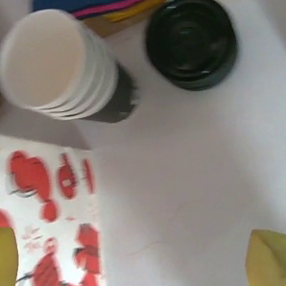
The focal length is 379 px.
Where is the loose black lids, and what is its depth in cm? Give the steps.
Position in the image: (191, 42)
Edges: (158, 8), (227, 75)
Size in the image = √((227 - 158)² + (75 - 8)²) = 96 px
Physical size ≈ 9.7 cm
Distance from the camera = focal length × physical size / size in the image = 379 × 9.7 / 96 = 38.3 cm
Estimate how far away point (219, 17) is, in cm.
36.8
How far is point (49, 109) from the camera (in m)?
0.317
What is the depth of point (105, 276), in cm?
42.5
